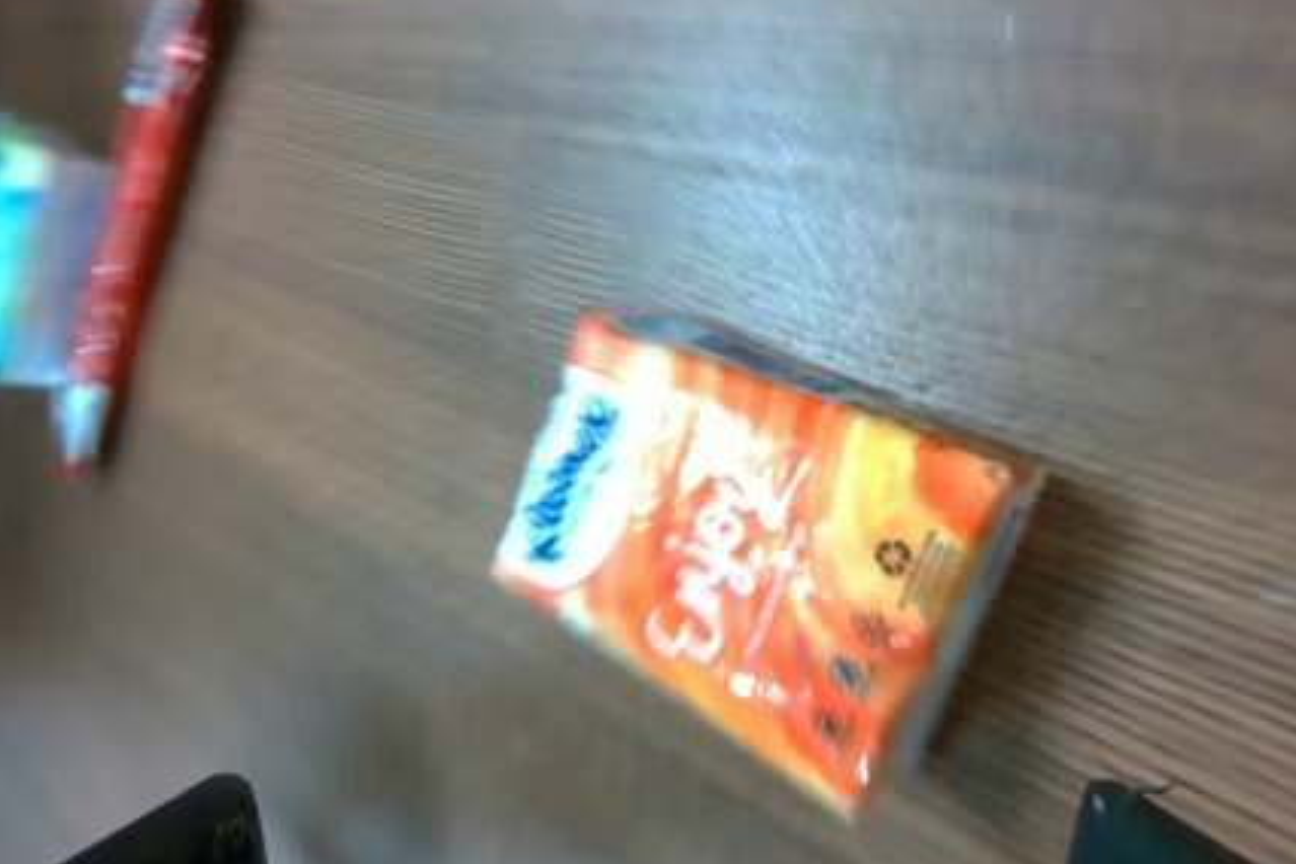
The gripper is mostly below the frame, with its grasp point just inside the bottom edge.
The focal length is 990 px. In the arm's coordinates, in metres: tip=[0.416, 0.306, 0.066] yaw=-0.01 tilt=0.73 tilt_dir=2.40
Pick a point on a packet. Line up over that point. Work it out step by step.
Packet: pixel (759, 536)
Spot straight below the gripper: (849, 735)
Offset right in the image ≈ -0.013 m
Offset up in the image ≈ 0.026 m
Image right, in the arm's axes = (cos(yaw), sin(yaw)) = (cos(-0.01), sin(-0.01)) = (1.000, -0.010)
Image up, in the arm's axes = (-sin(yaw), cos(yaw)) = (0.010, 1.000)
Move = offset right * image right + offset up * image up = -0.013 * (1.000, -0.010) + 0.026 * (0.010, 1.000) = (-0.013, 0.026) m
Goal = tip + move = (0.416, 0.306) + (-0.013, 0.026) = (0.403, 0.332) m
Length of the move = sqrt((-0.013)^2 + 0.026^2) = 0.029 m
Lined up already (within 0.02 m)? 0.029 >= 0.02, so no
